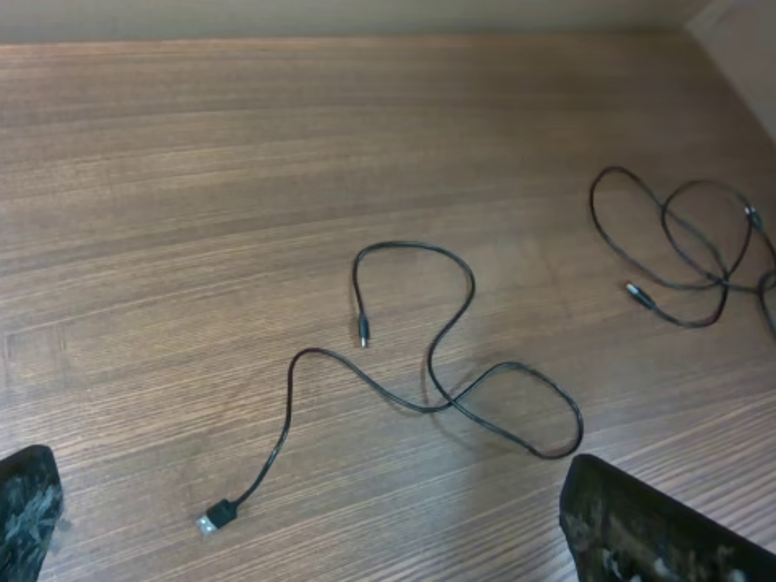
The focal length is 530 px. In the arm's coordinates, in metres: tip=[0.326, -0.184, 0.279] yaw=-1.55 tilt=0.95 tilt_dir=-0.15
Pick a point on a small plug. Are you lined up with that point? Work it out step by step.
Small plug: at (222, 514)
Going straight down, the gripper lands at: (214, 534)
Gap right in the image ~ 0.004 m
Gap up in the image ~ 0.012 m
Image right, in the arm's axes = (cos(yaw), sin(yaw)) = (cos(-1.55), sin(-1.55)) = (0.021, -1.000)
Image up, in the arm's axes = (-sin(yaw), cos(yaw)) = (1.000, 0.021)
Move = gap right * image right + gap up * image up = 0.004 * (0.021, -1.000) + 0.012 * (1.000, 0.021) = (0.012, -0.004) m
Target = tip + move = (0.326, -0.184) + (0.012, -0.004) = (0.338, -0.188) m
Distance to move = sqrt(0.012**2 + (-0.004)**2) = 0.013 m
Lined up (within 0.02 m)? 0.013 < 0.02, so yes
